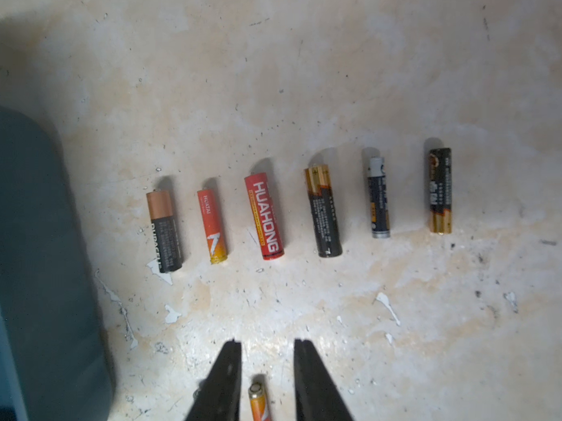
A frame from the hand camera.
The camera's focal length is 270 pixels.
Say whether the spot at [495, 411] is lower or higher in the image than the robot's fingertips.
Lower.
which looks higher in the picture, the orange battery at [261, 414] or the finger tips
The finger tips.
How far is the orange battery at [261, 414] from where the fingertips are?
Around 102 mm.
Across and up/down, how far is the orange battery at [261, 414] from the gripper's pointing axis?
Left by 1 mm and down by 96 mm.
